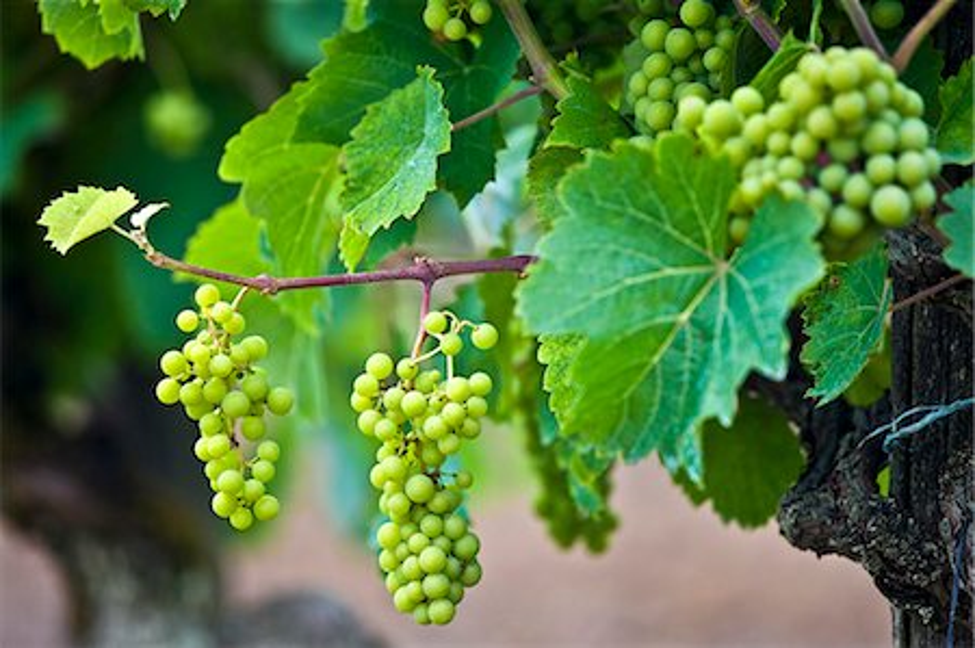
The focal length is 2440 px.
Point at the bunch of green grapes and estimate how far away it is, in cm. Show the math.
Pixel: (423, 469)
Opposite edges: (423, 623), (430, 313)
Span in pixels = √((430 - 423)² + (623 - 313)²) = 310 px
Actual span ≈ 13.6 cm
Depth = focal length × actual span / span in pixels = 2440 × 13.6 / 310 = 107.0 cm
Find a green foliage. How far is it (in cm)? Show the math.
Pixel: (664, 297)
Opposite edges: (625, 454), (690, 141)
Span in pixels = √((690 - 625)² + (454 - 141)²) = 320 px
Actual span ≈ 12.6 cm
Depth = focal length × actual span / span in pixels = 2440 × 12.6 / 320 = 96.1 cm
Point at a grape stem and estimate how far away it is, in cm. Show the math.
Pixel: (278, 284)
Opposite edges: (118, 228), (521, 271)
Span in pixels = √((521 - 118)² + (271 - 228)²) = 405 px
Actual span ≈ 17.9 cm
Depth = focal length × actual span / span in pixels = 2440 × 17.9 / 405 = 107.8 cm
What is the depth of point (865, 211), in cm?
94.5
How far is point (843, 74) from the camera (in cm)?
93.1
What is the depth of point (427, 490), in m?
1.07
